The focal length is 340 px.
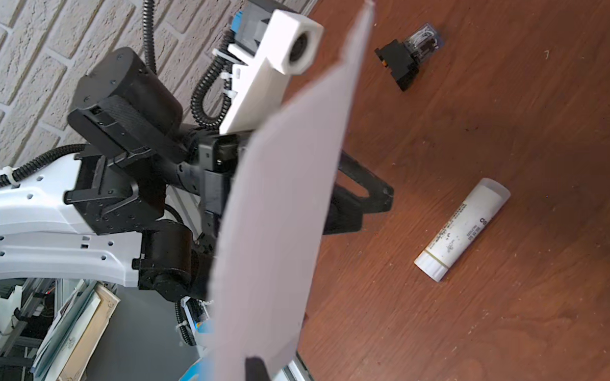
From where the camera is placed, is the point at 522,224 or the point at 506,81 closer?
the point at 522,224

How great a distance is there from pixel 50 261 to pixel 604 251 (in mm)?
506

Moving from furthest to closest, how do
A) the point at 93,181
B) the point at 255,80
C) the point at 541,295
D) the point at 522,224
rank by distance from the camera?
the point at 522,224, the point at 541,295, the point at 93,181, the point at 255,80

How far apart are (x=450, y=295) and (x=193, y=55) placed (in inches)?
22.55

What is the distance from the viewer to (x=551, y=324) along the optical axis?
11.91 inches

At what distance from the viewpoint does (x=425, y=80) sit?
0.452 meters

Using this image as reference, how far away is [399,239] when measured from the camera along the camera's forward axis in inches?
15.54

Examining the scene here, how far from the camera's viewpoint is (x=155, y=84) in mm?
240

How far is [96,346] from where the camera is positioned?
677 millimetres

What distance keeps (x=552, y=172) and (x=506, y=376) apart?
0.165 m

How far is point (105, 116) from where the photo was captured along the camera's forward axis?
0.217 meters

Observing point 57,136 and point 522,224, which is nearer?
point 522,224

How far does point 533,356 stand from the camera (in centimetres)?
30.1

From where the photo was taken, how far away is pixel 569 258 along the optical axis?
312mm

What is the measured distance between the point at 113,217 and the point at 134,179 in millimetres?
42

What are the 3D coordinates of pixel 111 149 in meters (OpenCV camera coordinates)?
(-0.145, -0.029, 0.235)

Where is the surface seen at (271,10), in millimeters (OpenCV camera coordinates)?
(-22, -105, 211)

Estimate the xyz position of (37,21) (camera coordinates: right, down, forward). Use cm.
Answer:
(-42.3, -25.3, 47.2)

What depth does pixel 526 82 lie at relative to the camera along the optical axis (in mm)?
383

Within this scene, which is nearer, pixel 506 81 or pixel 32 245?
pixel 32 245

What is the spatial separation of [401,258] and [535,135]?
0.161 meters

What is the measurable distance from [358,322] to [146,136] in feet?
0.927

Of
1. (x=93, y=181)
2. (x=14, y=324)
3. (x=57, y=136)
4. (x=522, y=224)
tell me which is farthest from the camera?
(x=14, y=324)
